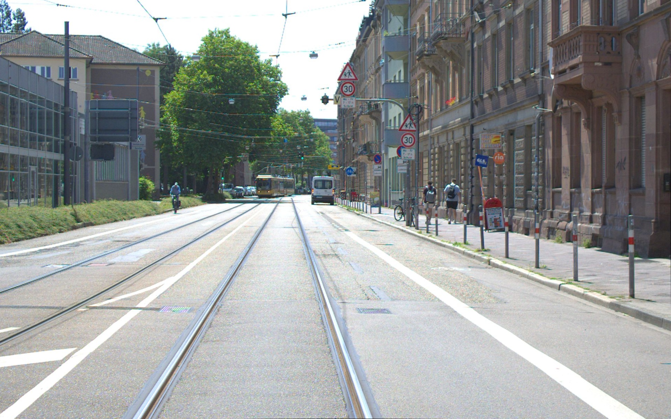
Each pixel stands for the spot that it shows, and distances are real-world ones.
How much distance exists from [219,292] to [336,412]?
9207mm

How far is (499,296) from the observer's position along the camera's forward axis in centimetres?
1747

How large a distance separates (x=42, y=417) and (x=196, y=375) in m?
2.16

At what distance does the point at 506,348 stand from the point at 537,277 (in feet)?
32.5

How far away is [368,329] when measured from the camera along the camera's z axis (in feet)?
42.2

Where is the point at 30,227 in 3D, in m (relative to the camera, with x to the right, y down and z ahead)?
(-8.67, 0.64, 34.26)

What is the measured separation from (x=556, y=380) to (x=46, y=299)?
8.33 meters

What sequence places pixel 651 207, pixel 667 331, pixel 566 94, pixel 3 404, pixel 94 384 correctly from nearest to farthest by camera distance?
1. pixel 3 404
2. pixel 94 384
3. pixel 667 331
4. pixel 651 207
5. pixel 566 94

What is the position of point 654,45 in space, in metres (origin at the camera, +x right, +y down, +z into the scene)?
(6.50, -3.20, 24.24)

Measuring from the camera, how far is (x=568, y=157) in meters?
32.7

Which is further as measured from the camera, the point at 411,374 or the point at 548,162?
the point at 548,162

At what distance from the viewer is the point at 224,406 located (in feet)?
27.1

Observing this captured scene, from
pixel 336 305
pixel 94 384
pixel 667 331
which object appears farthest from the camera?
pixel 336 305

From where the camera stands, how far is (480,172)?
4872 cm

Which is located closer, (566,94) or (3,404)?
(3,404)

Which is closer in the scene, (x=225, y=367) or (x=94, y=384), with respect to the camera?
(x=94, y=384)

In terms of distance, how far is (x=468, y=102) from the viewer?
50129 millimetres

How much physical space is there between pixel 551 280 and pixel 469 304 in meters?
4.46

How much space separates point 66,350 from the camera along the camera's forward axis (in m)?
10.9

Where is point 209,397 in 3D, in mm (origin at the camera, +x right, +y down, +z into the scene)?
(-894, 1379, 8626)

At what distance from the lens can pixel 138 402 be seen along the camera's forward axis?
8.50 m

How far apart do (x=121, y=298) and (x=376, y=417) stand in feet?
28.5

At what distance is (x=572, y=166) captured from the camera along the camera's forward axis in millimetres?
32680
